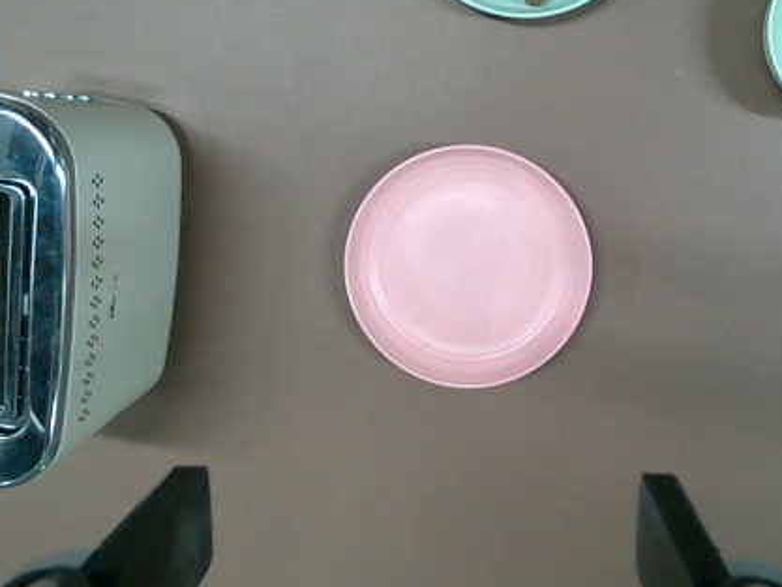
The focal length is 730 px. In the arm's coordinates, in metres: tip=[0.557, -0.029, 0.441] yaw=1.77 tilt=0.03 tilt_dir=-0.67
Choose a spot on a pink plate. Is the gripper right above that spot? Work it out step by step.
Pink plate: pixel (467, 254)
Where the gripper would land: (472, 255)
Offset right in the image: about -0.004 m
Offset up in the image: about 0.001 m
Image right, in the arm's axes = (cos(yaw), sin(yaw)) = (cos(1.77), sin(1.77)) = (-0.198, 0.980)
Image up, in the arm's axes = (-sin(yaw), cos(yaw)) = (-0.980, -0.198)
Move = offset right * image right + offset up * image up = -0.004 * (-0.198, 0.980) + 0.001 * (-0.980, -0.198) = (0.000, -0.004) m
New position = tip + move = (0.557, -0.029) + (0.000, -0.004) = (0.557, -0.033) m
Distance to move = sqrt(0.000^2 + (-0.004)^2) = 0.004 m
Lined up (within 0.02 m)? 0.004 < 0.02, so yes
